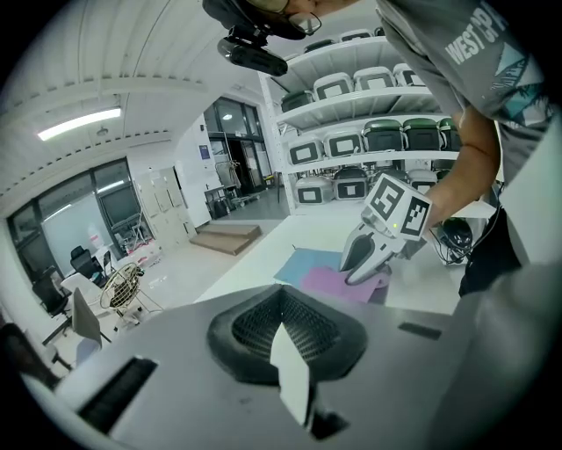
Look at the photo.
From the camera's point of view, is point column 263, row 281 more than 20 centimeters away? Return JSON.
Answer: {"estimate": true}
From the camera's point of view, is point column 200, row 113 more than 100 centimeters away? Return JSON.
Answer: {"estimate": true}
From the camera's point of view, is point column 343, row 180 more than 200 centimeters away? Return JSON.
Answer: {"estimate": false}
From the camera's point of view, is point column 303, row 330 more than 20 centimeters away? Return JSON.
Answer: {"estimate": false}
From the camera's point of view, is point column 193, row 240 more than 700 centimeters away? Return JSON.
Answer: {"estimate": false}
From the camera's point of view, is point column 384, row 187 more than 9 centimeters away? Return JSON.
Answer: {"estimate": true}
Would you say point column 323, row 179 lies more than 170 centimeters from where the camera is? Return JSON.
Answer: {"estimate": false}
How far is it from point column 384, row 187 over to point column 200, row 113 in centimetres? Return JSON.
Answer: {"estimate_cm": 339.5}
